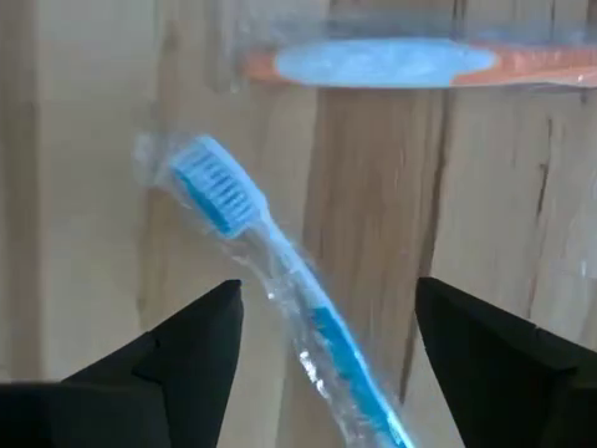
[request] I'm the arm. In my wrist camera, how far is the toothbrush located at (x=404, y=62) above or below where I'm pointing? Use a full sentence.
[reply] On the wrist cam picture, the toothbrush located at (x=404, y=62) is away from where the fingers aim, vertically, by 58mm up.
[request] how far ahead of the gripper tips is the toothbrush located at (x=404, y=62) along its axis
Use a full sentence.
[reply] Projected onto the approach axis, the distance from the fingertips to the toothbrush located at (x=404, y=62) comes to 28mm.
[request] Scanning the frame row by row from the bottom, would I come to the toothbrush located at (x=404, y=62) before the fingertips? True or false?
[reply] False.
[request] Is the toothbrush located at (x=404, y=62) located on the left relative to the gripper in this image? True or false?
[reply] false
